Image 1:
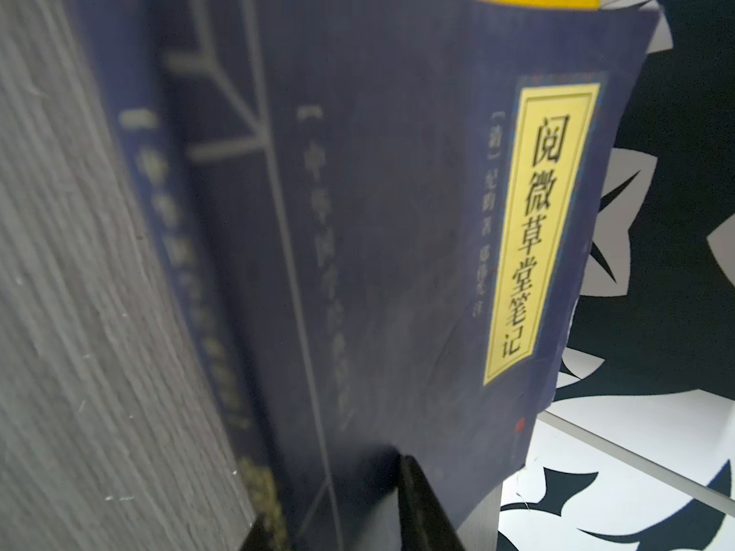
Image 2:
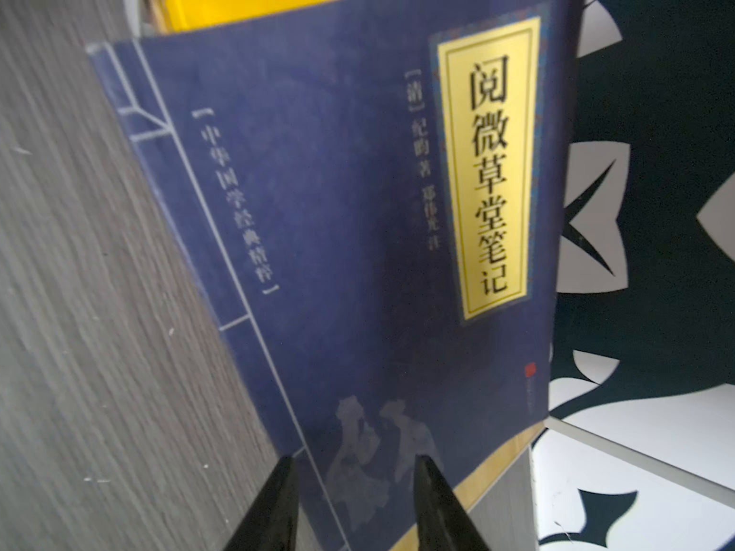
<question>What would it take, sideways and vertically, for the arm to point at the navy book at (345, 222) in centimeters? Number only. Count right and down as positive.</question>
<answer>(-0.4, -5.9)</answer>
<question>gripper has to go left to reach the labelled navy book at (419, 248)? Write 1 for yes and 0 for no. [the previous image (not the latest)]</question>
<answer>0</answer>
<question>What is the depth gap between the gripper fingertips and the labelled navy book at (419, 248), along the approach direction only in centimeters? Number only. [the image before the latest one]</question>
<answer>1.7</answer>
